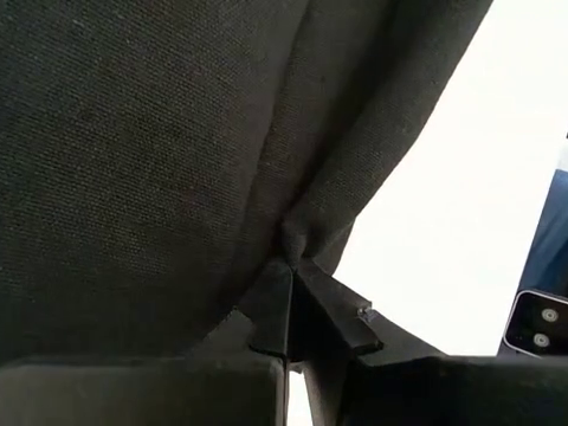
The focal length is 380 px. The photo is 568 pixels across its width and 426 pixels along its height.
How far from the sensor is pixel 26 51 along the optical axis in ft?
0.238

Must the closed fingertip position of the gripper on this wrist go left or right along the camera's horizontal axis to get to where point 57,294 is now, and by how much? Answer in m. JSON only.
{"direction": "left", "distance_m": 0.055}

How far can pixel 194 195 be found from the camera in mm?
98

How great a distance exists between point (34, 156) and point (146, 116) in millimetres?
25

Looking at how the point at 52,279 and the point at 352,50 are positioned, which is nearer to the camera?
the point at 52,279

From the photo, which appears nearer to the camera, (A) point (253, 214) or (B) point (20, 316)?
(B) point (20, 316)

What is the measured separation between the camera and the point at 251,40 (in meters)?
0.099

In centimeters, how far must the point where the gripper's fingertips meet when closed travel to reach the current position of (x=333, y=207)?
2.8

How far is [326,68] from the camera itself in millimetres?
123

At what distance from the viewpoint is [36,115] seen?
2.98 inches

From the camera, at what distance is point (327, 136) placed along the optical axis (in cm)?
12.6

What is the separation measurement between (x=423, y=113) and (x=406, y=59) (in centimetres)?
1.8

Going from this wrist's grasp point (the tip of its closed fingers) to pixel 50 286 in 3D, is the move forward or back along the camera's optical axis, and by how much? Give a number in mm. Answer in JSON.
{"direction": "back", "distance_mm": 26}

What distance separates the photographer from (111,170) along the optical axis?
8.5 centimetres

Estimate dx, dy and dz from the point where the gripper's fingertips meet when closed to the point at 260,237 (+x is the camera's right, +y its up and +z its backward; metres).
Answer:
(-0.009, 0.013, -0.007)

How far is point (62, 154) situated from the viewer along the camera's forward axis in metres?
0.079

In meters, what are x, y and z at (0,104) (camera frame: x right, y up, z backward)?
(-0.057, 0.022, -0.073)

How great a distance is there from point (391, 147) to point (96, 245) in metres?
0.092

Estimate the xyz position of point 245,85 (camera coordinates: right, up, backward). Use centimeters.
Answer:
(-1.0, 3.4, -10.1)

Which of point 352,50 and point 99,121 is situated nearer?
point 99,121

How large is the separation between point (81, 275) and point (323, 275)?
0.190 feet

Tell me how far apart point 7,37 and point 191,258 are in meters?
0.063

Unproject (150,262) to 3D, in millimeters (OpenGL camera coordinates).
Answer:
(-34, -13, -95)

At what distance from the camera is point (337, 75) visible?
12.6 centimetres

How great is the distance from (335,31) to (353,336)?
95 millimetres
